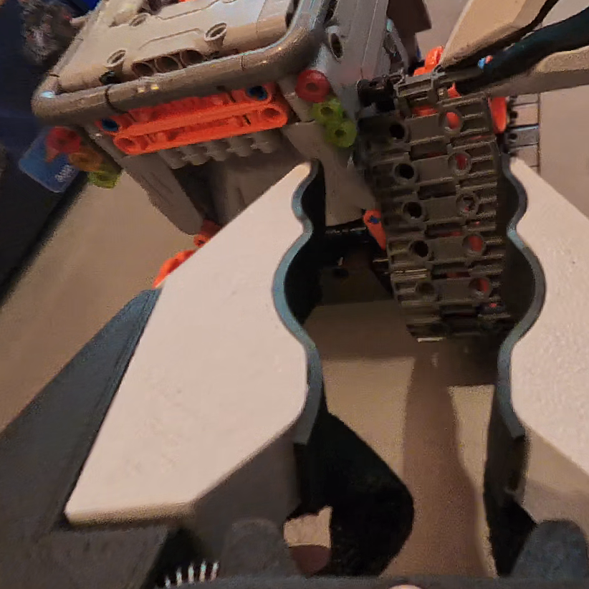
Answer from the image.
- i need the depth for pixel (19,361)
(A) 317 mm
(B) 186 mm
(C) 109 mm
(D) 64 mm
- (A) 317 mm
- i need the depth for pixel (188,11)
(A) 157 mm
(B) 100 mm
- (A) 157 mm
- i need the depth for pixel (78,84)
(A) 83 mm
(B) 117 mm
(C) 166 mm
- (C) 166 mm
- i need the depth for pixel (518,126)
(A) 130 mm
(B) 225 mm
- (B) 225 mm
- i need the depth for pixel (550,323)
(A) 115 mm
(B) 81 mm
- (B) 81 mm
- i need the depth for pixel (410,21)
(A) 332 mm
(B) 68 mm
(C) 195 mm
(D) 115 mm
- (C) 195 mm
